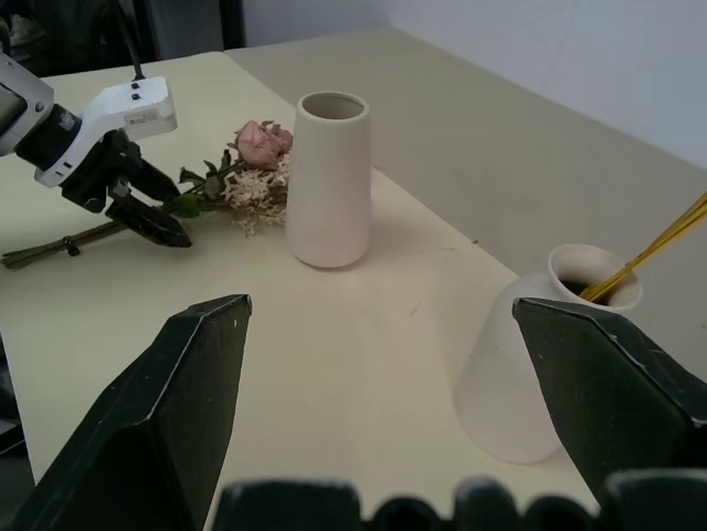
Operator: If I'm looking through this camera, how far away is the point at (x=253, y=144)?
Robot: 39.6 centimeters
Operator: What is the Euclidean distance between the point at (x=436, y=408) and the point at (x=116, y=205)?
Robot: 29.1 centimeters
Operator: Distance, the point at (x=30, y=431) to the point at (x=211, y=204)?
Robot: 22.6 centimeters
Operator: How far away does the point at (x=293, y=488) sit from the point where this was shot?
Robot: 5.1 centimeters
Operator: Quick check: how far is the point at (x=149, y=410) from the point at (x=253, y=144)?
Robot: 36.7 centimeters
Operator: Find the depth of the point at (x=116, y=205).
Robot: 34.4 centimeters
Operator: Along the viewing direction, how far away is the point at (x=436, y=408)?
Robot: 31.3 centimeters
